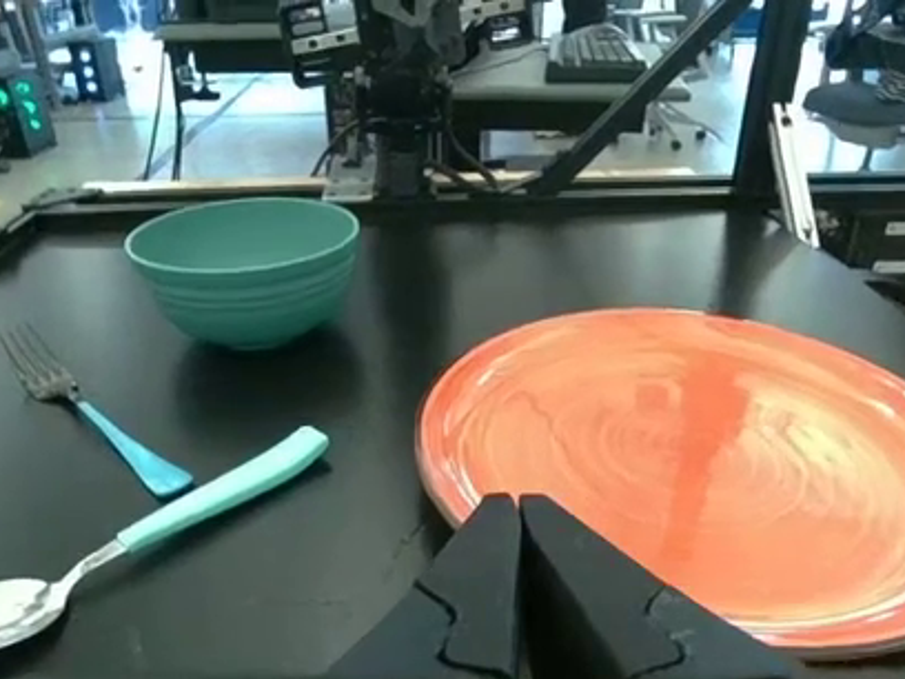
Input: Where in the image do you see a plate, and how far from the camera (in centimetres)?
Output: column 715, row 464, 35.3 cm
